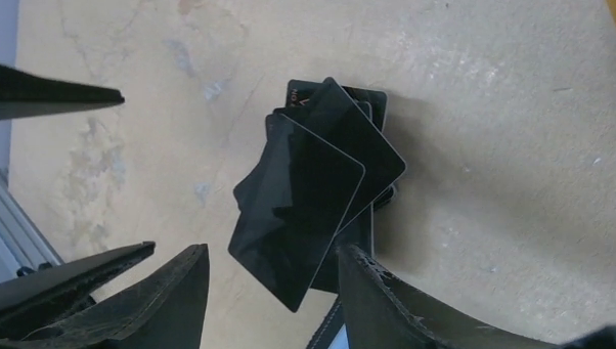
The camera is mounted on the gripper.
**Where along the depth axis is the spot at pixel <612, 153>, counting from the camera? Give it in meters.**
0.165 metres

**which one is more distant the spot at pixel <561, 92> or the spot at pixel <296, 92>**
the spot at pixel <296, 92>

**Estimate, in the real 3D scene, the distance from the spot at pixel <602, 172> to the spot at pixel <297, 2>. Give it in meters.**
0.162 metres

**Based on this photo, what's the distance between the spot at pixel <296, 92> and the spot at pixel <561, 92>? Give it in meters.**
0.110 metres

